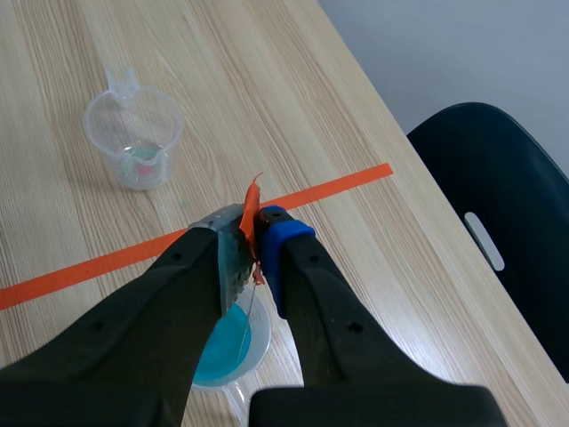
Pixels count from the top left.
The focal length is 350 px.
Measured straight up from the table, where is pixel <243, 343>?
It's 1.8 centimeters up.
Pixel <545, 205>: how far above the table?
It's 5.0 centimeters up.
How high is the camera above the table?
It's 39.9 centimeters up.
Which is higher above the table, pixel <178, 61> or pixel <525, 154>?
Pixel <525, 154> is higher.
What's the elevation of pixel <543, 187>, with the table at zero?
Its height is 5.9 centimeters.
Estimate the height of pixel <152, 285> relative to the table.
It's 31.8 centimeters up.
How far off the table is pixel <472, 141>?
It's 2.8 centimeters up.
